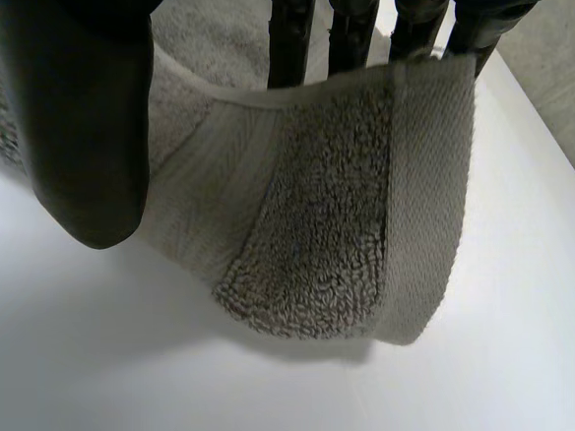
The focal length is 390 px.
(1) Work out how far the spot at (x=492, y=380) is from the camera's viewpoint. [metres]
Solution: about 0.27 metres
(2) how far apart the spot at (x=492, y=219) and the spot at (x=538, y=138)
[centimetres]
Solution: about 25 centimetres
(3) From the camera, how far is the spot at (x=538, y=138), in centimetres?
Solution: about 52 centimetres
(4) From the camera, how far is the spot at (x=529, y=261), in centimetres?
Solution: about 36 centimetres
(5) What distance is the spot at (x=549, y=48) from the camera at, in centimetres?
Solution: about 57 centimetres
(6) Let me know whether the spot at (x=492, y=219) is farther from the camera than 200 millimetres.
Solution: yes
